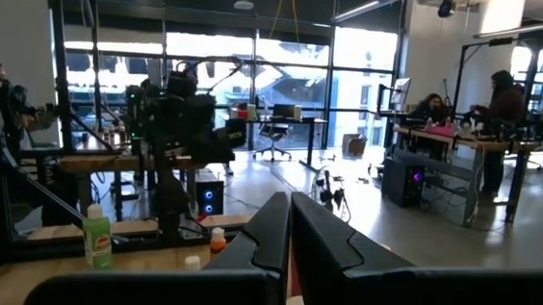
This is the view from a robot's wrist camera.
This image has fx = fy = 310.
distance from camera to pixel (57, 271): 66.4 centimeters
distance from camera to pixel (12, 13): 309.3 centimeters
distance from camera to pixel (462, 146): 325.6 centimeters
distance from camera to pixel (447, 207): 334.6 centimeters
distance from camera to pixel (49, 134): 183.8 centimeters
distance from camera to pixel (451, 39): 505.5 centimeters
